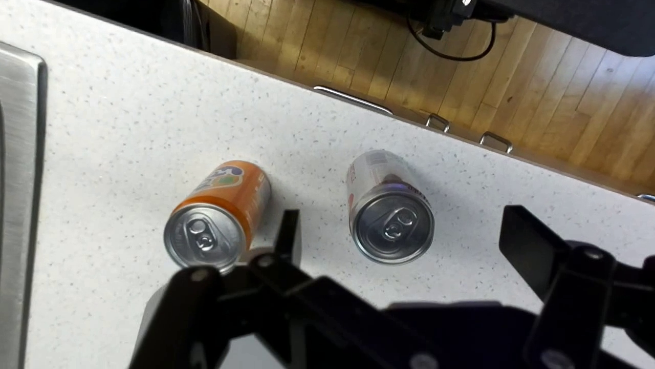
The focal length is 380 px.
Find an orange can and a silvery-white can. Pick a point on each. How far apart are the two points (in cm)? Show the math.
Orange can: at (212, 223), depth: about 24.1 cm
Silvery-white can: at (390, 210), depth: about 23.4 cm
Difference across the image: about 11.3 cm
Depth difference = 24.1 - 23.4 = 0.7 cm
Total distance = sqrt(difference across the image^2 + depth difference^2) = sqrt(11.3^2 + 0.7^2) = 11.3 cm
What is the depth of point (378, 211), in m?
0.23
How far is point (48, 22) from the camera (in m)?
0.30
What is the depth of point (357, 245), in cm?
24.0
